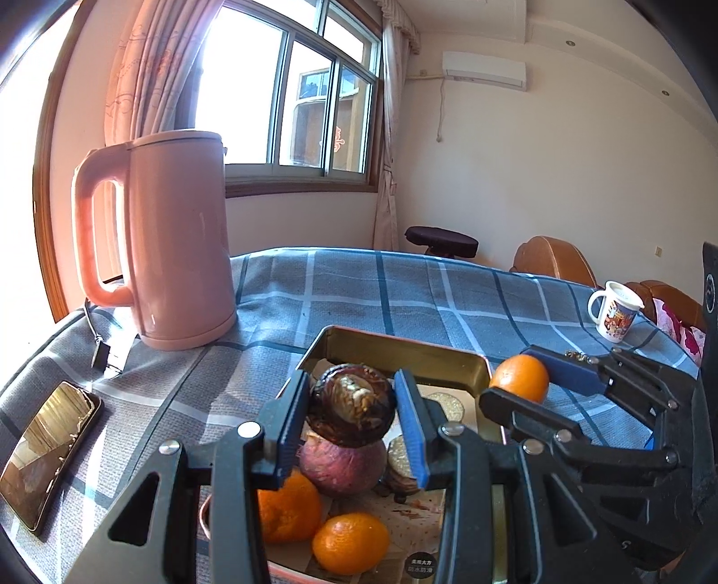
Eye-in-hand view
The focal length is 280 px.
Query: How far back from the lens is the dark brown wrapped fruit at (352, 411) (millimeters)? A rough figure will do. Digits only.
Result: 105
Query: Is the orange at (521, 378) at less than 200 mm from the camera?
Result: yes
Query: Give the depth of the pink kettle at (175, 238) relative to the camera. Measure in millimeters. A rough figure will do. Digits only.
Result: 227
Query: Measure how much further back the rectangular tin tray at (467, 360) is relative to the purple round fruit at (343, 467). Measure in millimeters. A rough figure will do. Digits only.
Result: 105
